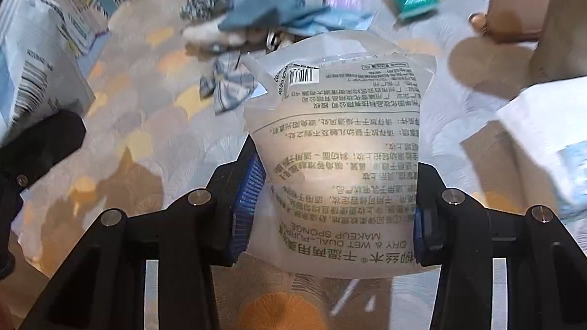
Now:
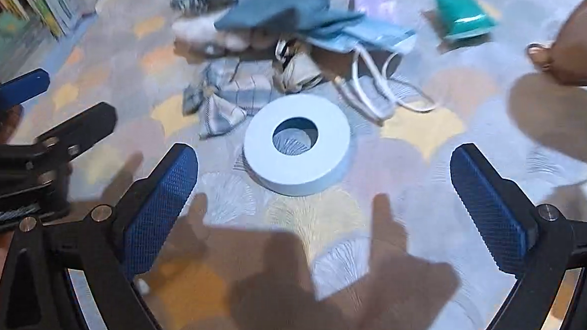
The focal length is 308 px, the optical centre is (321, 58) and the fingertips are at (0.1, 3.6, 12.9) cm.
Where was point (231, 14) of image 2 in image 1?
[229, 18]
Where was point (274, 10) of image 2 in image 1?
[261, 11]
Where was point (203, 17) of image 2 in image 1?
[207, 22]
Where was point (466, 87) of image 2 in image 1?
[417, 54]
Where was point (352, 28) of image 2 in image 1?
[321, 18]
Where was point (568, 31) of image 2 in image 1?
out of view
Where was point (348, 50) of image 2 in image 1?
[318, 34]
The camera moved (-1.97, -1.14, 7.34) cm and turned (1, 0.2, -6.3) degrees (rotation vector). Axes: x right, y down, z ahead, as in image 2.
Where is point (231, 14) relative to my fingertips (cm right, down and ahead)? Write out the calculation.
Same point in image 1: (229, 18)
Lens distortion: small
Without the rotation = (229, 18) rotated by (-1, -0.2, 6.3) degrees = (233, 14)
Shift in x = 233 - 231 = 2 px, too small to triangulate
Depth by eye ≈ 23.9 cm
Right of the camera ≈ -7.3 cm
Down from the camera ≈ -3.5 cm
Offset = (right, down, depth) - fingertips = (-7.3, -3.5, 23.9) - (0.1, 3.6, 12.9) = (-7.4, -7.1, 11.0) cm
Would the fingertips close on that exact spot? no
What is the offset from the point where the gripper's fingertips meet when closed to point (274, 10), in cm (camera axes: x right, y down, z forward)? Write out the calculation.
Same point in image 1: (261, 11)
Lens distortion: small
Without the rotation = (261, 11) rotated by (-1, -0.2, 6.3) degrees = (265, 10)
Shift in x = 265 - 274 = -9 px, too small to triangulate
Depth by eye ≈ 22.2 cm
Right of the camera = (x - centre x) · depth / focal length = (274 - 321) · 22.2 / 308 = -3.4 cm
Down from the camera = (y - centre y) · depth / focal length = (10 - 58) · 22.2 / 308 = -3.5 cm
Offset = (right, down, depth) - fingertips = (-3.4, -3.5, 22.2) - (0.1, 3.6, 12.9) = (-3.5, -7.1, 9.3) cm
Would the fingertips close on that exact spot? no
